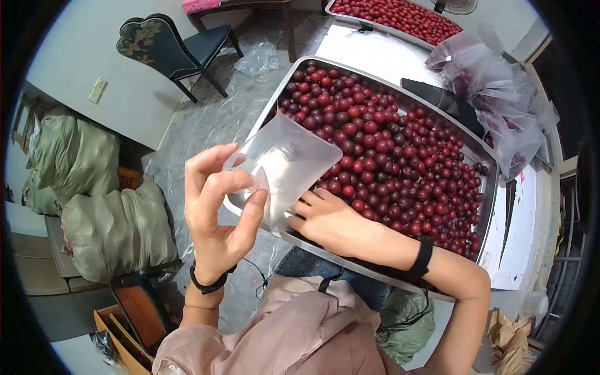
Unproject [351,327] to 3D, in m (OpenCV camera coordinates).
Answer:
(0.093, 0.253, 0.264)

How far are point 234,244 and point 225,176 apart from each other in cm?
6.9

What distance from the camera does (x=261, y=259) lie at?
1.182 meters

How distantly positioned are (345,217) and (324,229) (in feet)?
0.110

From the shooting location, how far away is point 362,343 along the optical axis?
0.195 metres

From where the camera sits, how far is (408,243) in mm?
203

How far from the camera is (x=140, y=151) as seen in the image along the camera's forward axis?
4.570ft

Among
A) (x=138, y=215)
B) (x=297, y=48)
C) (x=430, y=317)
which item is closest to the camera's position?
(x=430, y=317)

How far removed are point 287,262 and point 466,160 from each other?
58.1cm

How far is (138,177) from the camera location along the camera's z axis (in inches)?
53.04

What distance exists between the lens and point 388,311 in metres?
0.788

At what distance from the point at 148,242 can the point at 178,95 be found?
181.0 cm

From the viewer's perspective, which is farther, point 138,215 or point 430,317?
point 138,215

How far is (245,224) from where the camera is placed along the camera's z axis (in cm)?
16.9

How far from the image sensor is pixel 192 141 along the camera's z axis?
1.354 m

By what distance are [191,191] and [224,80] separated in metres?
1.748

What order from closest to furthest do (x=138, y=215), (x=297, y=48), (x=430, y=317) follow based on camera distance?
(x=430, y=317) < (x=138, y=215) < (x=297, y=48)

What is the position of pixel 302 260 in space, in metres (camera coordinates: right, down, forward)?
(0.008, 0.203, 0.495)

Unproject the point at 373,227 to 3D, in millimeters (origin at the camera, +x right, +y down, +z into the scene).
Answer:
(93, 53, 225)

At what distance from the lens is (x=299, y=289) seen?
44.5 centimetres

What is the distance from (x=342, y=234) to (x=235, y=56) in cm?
198.3
